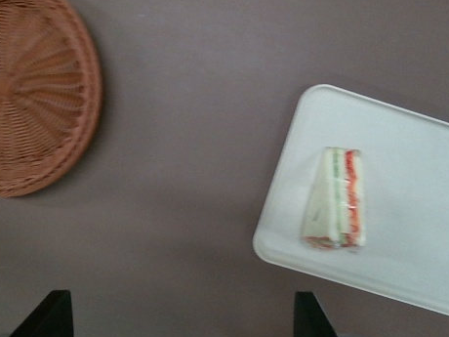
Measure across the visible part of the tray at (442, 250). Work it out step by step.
Actual span ≈ 26.6 cm
Edge pixels: (373, 292), (428, 117)
Span in the image = √((428 − 373)² + (292 − 117)²) = 183 px
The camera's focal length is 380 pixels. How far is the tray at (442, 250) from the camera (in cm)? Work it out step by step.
Depth = focal length × actual span ÷ span in the image = 380 × 26.6 ÷ 183 = 55.2 cm
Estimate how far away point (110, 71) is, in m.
0.525
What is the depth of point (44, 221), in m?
0.566
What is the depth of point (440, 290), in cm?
56.2
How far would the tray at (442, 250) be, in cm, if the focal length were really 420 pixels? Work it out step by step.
Depth = focal length × actual span ÷ span in the image = 420 × 26.6 ÷ 183 = 61.0 cm
